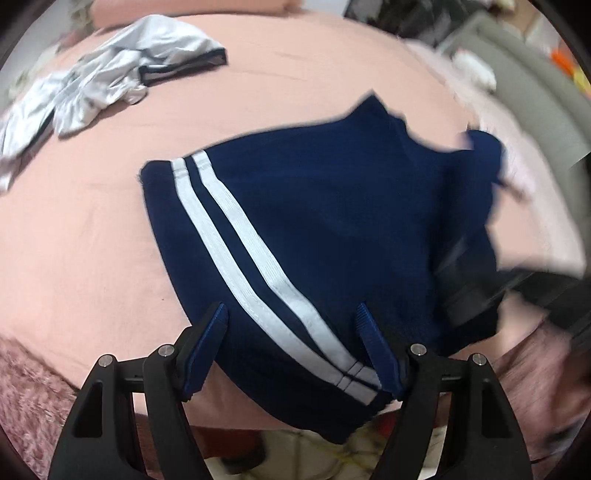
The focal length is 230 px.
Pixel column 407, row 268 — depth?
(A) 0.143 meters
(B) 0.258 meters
A

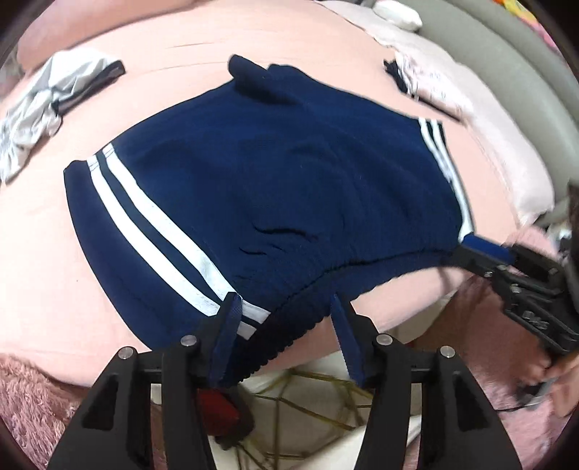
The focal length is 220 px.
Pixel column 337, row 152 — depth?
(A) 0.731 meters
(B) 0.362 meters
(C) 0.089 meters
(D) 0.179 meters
D

